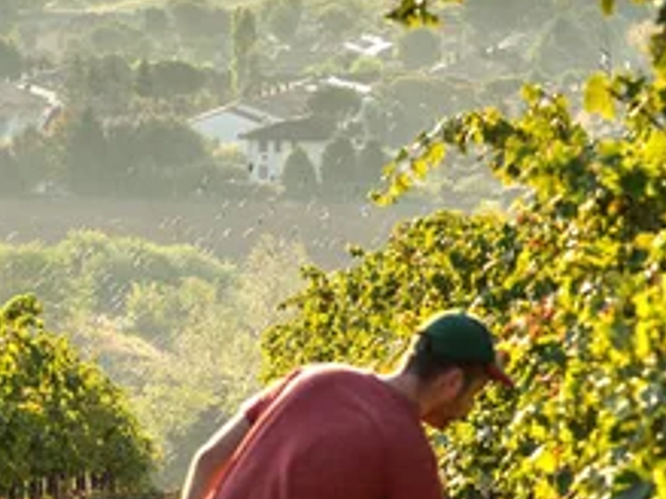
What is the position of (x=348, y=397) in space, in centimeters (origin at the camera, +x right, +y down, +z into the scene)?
(4, 35, 745)

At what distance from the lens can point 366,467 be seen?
7.40 m

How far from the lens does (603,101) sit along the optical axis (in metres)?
8.62

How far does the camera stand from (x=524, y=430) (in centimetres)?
1184

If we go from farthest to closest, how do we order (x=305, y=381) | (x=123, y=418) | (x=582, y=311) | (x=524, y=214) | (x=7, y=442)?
(x=123, y=418)
(x=7, y=442)
(x=524, y=214)
(x=582, y=311)
(x=305, y=381)

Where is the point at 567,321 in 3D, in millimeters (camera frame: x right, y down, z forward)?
(861, 263, 11481)

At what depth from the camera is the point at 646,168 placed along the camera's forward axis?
10.7m

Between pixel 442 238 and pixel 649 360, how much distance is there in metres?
13.1

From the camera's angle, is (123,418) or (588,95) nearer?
(588,95)

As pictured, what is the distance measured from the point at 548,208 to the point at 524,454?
7.29 feet

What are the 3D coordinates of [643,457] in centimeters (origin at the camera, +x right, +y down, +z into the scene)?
(79, 53, 798)

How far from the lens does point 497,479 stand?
15.4 m

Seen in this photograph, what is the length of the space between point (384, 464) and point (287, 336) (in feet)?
118

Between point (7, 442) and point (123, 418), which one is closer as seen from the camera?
point (7, 442)

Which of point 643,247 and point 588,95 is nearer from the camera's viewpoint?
point 588,95

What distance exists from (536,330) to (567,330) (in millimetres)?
154

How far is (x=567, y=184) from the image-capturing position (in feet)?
38.8

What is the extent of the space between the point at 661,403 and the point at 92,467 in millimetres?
35578

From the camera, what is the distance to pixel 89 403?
44.5 metres

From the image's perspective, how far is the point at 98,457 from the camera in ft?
144

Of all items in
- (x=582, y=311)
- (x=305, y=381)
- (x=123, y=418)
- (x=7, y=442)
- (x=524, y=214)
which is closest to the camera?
(x=305, y=381)

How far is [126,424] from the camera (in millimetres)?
49975

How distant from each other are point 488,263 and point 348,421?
11.5 meters
